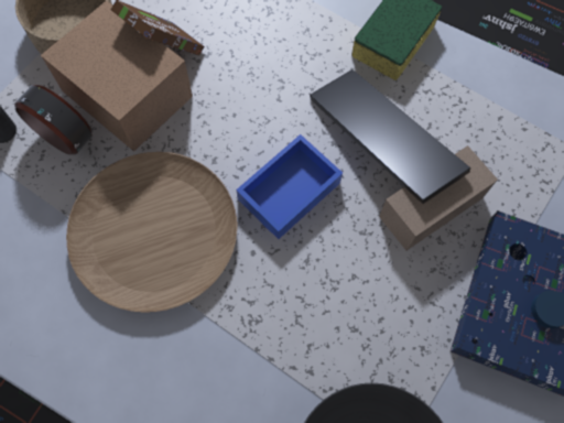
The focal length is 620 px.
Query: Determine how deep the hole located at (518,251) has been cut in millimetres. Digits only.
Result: 23
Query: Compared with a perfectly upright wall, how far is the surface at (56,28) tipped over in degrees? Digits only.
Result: 90
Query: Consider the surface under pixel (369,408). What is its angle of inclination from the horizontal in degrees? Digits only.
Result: 48
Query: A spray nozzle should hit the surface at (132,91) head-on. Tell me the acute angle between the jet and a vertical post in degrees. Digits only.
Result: 0
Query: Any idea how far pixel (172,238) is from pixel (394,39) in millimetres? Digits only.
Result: 357
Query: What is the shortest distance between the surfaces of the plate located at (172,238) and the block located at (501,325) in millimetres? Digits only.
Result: 252
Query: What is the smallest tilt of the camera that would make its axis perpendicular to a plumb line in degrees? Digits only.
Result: 69
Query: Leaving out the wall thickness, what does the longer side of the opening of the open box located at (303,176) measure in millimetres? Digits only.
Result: 90
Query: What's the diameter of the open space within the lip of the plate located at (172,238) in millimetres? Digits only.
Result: 185
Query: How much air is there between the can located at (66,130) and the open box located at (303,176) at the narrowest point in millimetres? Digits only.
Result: 178
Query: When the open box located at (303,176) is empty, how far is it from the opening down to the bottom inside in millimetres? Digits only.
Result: 24
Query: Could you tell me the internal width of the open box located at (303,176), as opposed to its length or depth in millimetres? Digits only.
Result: 58
